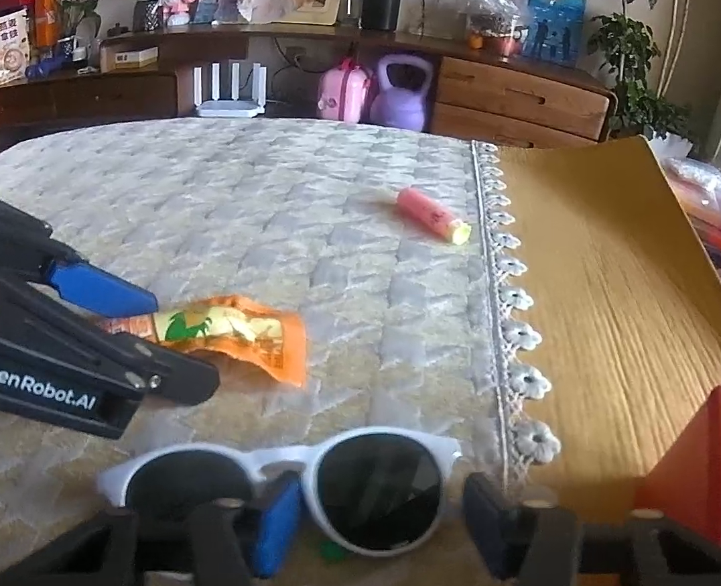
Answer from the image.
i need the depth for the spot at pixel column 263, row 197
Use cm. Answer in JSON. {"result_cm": 35.9}
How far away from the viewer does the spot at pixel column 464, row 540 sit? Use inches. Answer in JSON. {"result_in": 6.0}
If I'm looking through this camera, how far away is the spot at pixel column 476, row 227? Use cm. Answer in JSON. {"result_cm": 35.1}
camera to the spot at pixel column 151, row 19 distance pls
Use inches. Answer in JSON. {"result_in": 60.4}
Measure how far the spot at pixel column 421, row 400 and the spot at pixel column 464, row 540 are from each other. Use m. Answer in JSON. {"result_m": 0.069}
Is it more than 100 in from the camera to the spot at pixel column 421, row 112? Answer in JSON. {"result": false}
